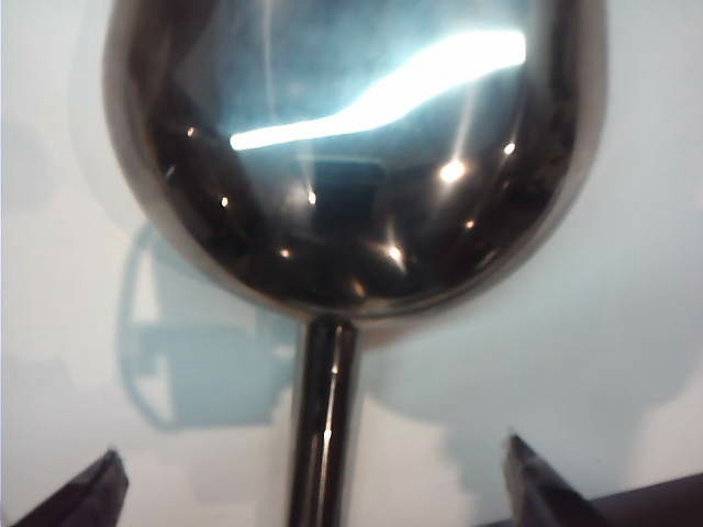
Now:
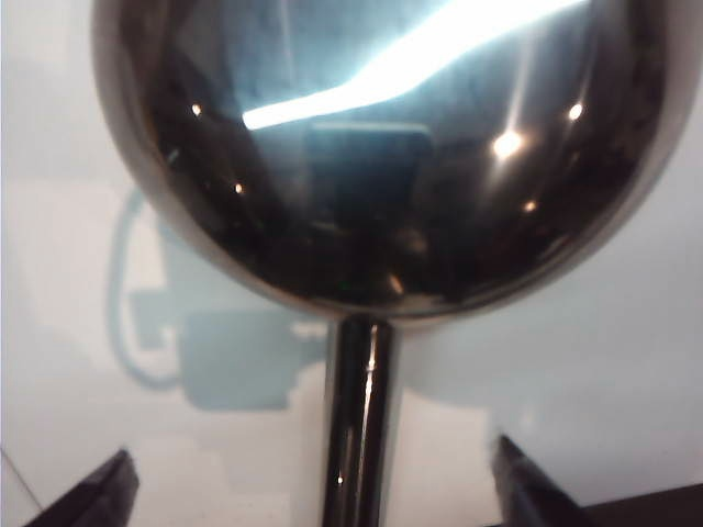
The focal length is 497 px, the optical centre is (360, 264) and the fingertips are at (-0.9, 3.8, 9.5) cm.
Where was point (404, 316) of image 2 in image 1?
[365, 317]
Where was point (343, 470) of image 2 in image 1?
[308, 474]
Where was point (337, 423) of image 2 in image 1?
[303, 426]
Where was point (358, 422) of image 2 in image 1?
[322, 425]
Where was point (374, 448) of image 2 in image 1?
[336, 451]
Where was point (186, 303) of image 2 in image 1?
[176, 322]
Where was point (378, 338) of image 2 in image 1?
[342, 339]
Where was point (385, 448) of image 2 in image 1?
[346, 451]
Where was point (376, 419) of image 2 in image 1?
[338, 422]
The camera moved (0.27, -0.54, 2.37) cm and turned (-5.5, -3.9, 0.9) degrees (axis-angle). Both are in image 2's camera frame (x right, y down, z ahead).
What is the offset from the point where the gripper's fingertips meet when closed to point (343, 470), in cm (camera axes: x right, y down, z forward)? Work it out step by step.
Match in image 1: (308, 474)
Lens distortion: small
Without the rotation = (308, 474) rotated by (5.5, 3.9, -0.9) degrees = (346, 419)
Parallax in y = 419 - 470 = -51 px
Pixels from centre = 419 - 264 = 155 px
Depth = (focal length · move down - pixels from centre · move ahead) / parallax = (497 · (-0.54) - 155 · 2.37) / (-51) = (-268.38 - 367.35) / (-51) = -635.73 / (-51) = 12.5 cm
Right of the camera = (x - centre x) · depth / focal length = (343 - 360) · 12.5 / 497 = -0.4 cm
Down from the camera = (y - centre y) · depth / focal length = (470 - 264) · 12.5 / 497 = 5.2 cm
Offset = (right, down, depth) - fingertips = (-0.4, 5.2, 12.5) - (-0.9, 3.8, 9.5) = (0.5, 1.4, 3.0) cm
Would the fingertips close on that exact spot? no
